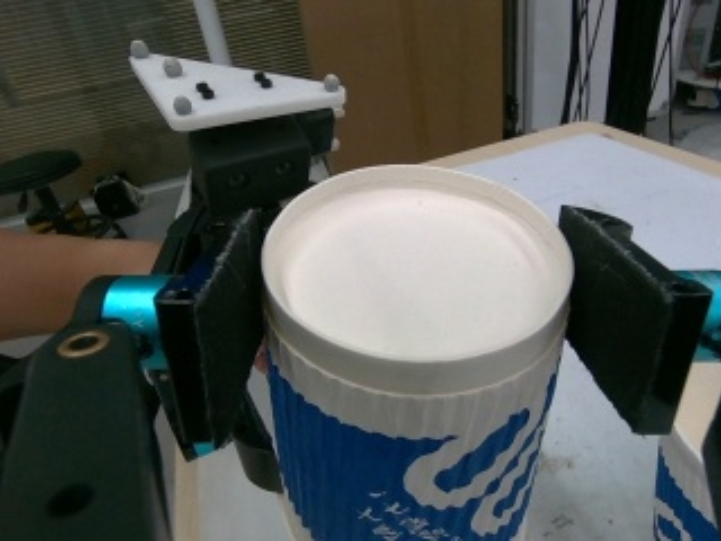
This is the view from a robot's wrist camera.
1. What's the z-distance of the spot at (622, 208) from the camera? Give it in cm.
44.7 centimetres
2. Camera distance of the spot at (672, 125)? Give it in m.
2.336 metres
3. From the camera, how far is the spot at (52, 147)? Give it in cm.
212.7 centimetres
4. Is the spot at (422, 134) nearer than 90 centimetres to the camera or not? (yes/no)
no
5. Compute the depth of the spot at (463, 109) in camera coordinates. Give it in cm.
195.0 centimetres
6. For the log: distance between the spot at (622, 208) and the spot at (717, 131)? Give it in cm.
229.8 centimetres
